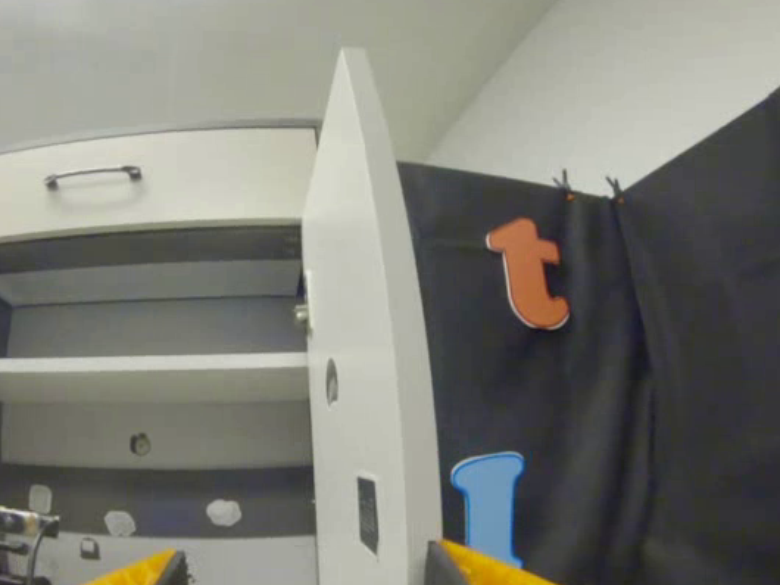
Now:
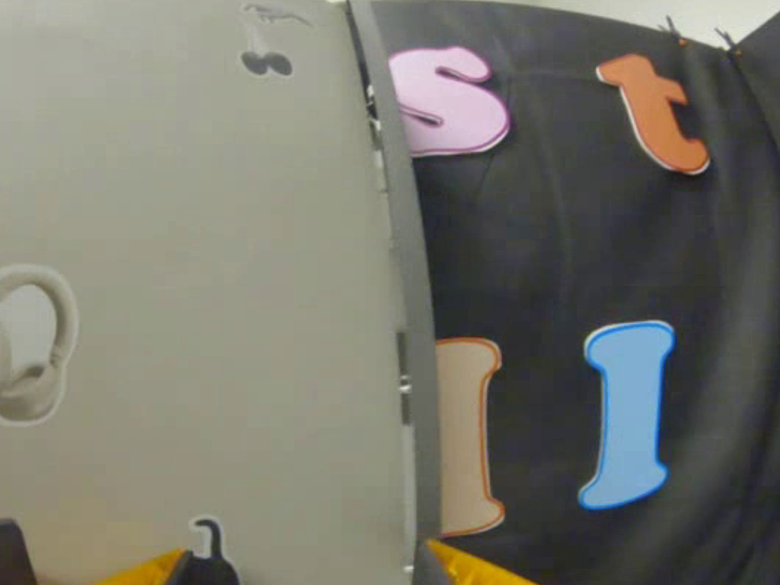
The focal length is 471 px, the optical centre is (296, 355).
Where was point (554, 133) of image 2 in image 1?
[439, 298]
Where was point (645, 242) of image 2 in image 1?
[505, 388]
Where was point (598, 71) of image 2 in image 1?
[487, 238]
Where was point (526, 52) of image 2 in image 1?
[430, 222]
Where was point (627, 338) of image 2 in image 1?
[486, 466]
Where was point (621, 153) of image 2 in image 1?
[493, 315]
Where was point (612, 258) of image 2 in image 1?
[477, 402]
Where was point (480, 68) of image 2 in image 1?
hidden
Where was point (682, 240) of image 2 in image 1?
[537, 384]
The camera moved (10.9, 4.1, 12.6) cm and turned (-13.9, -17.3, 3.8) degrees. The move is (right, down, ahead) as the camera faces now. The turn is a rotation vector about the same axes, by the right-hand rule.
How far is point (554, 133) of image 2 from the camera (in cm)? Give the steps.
Same point in image 1: (439, 298)
Lens distortion: too large to triangulate
Estimated depth ≈ 56.5 cm
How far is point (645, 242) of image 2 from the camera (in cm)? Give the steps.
Same point in image 1: (505, 388)
Lens distortion: too large to triangulate
Estimated depth ≈ 54.6 cm
